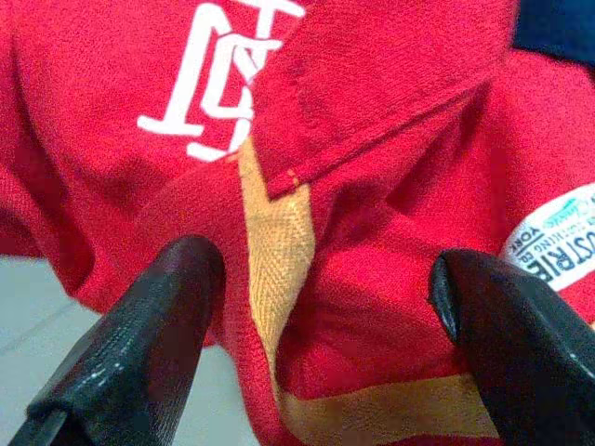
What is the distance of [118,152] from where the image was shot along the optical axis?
116 millimetres

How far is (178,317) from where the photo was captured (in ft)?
0.233

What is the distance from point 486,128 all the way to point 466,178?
1.6 centimetres

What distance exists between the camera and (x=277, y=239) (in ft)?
0.281

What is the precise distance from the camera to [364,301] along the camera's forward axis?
9.9 centimetres

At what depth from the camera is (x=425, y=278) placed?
3.91 inches

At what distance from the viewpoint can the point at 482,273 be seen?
0.265 feet

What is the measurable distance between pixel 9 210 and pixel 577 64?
184mm

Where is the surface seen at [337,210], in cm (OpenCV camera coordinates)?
(0.8, -0.2, 9.1)

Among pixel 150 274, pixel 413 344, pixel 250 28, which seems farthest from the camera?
pixel 250 28

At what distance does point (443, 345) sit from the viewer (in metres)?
0.093

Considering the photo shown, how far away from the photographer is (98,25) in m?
0.126

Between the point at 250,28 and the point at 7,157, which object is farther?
the point at 250,28

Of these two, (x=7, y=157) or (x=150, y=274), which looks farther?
(x=7, y=157)

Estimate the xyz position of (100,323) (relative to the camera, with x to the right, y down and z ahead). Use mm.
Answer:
(-34, 18, 65)

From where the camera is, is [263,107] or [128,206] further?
[128,206]

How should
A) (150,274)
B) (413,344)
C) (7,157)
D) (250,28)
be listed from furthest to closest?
1. (250,28)
2. (7,157)
3. (413,344)
4. (150,274)

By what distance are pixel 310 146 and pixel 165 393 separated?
0.185 ft

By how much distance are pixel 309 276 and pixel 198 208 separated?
0.035 metres

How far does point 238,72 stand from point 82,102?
0.051 metres

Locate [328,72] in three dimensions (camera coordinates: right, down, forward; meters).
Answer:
(0.006, -0.033, 0.084)

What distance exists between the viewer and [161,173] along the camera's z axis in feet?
0.375

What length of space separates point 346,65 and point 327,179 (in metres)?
0.025
